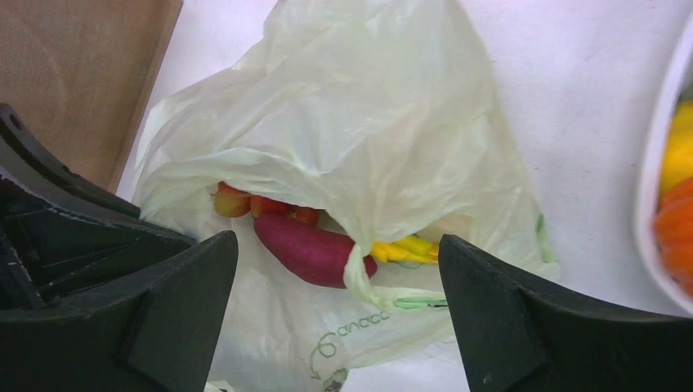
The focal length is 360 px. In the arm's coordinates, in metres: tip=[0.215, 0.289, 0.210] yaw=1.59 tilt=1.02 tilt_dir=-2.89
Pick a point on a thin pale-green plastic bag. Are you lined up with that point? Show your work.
Thin pale-green plastic bag: pixel (368, 122)
Spot straight below the gripper: (385, 237)
Error right in the image ≈ 0.001 m
Error up in the image ≈ 0.063 m
Image right, in the arm's axes = (cos(yaw), sin(yaw)) = (cos(1.59), sin(1.59)) = (-0.019, 1.000)
Image up, in the arm's axes = (-sin(yaw), cos(yaw)) = (-1.000, -0.019)
Move = error right · image right + error up · image up = 0.001 · (-0.019, 1.000) + 0.063 · (-1.000, -0.019) = (-0.063, 0.000) m
New position = tip + move = (0.215, 0.289) + (-0.063, 0.000) = (0.152, 0.289) m
Length of the move = √((-0.063)² + 0.000²) = 0.063 m
Lined up (within 0.02 m)? 0.063 ≥ 0.02, so no
